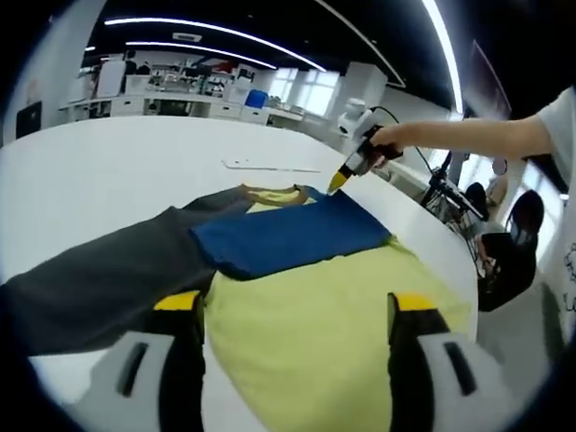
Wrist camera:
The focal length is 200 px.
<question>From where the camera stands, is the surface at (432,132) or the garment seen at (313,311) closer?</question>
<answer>The garment seen at (313,311), I think.</answer>
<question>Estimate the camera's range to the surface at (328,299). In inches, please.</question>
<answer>I'd say 7.7 inches.</answer>
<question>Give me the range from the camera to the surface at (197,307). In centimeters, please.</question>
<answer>Depth: 9.2 centimeters.</answer>
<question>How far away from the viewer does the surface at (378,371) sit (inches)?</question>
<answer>The depth is 5.0 inches.</answer>
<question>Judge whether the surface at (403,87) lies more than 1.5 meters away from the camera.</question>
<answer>Yes.</answer>
